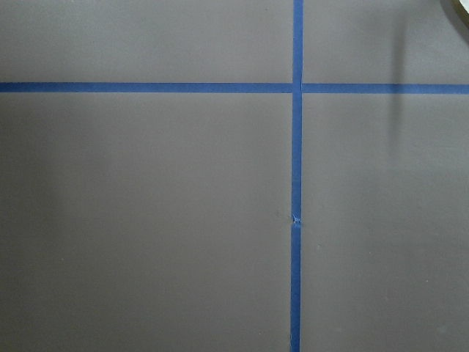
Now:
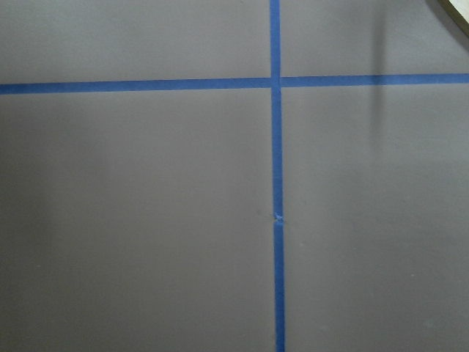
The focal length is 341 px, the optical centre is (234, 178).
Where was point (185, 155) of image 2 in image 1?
[207, 156]
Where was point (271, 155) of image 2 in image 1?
[291, 158]
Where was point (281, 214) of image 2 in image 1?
[298, 216]
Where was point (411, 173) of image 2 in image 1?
[427, 180]
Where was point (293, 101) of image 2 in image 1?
[314, 107]
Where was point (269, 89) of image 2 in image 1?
[290, 94]
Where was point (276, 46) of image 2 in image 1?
[299, 53]
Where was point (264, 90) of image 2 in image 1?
[286, 95]
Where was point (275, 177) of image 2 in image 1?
[294, 180]
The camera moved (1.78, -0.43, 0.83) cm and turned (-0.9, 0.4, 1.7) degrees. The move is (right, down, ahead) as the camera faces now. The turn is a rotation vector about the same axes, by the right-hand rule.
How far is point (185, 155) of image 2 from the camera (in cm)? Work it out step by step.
In image 1: (207, 156)
Lens distortion: small
Corrected for the turn = (207, 156) rotated by (0.9, -0.4, -1.7) degrees = (204, 151)
Parallax in x = 204 − 185 = 19 px
Pixels from centre = 204 − 234 = -30 px
Depth = (focal length × move right − pixels from centre × move ahead) / parallax = (341 × 1.78 − (-30) × 0.83) / 19 = (606.98 − (-24.9)) / 19 = 631.88 / 19 = 33.3 cm
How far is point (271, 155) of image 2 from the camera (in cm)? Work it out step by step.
In image 1: (291, 158)
Lens distortion: small
Corrected for the turn = (291, 158) rotated by (0.9, -0.4, -1.7) degrees = (288, 151)
Parallax in x = 288 − 271 = 17 px
Pixels from centre = 288 − 234 = 54 px
Depth = (focal length × move right − pixels from centre × move ahead) / parallax = (341 × 1.78 − 54 × 0.83) / 17 = (606.98 − 44.82) / 17 = 562.16 / 17 = 33.1 cm
